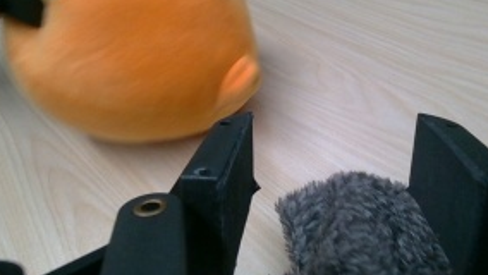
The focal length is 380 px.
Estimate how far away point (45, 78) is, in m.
0.194
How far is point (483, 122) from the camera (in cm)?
22.4
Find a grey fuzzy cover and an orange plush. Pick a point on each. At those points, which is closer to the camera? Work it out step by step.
Grey fuzzy cover: pixel (372, 272), depth ≈ 12.5 cm
Orange plush: pixel (136, 64), depth ≈ 19.5 cm
Comparison: 12.5 < 19.5
Closer to the camera: grey fuzzy cover
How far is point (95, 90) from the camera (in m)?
0.195
